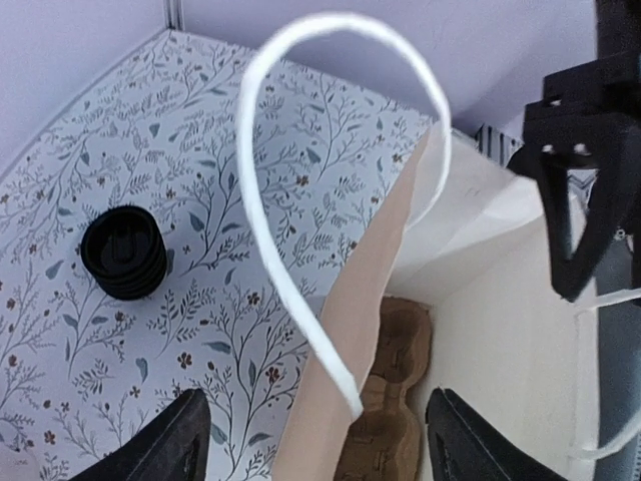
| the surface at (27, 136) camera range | 42.2 centimeters |
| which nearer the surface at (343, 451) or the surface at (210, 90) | the surface at (343, 451) |
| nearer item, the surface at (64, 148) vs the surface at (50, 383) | the surface at (50, 383) |
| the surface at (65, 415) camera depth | 27.1 centimeters |
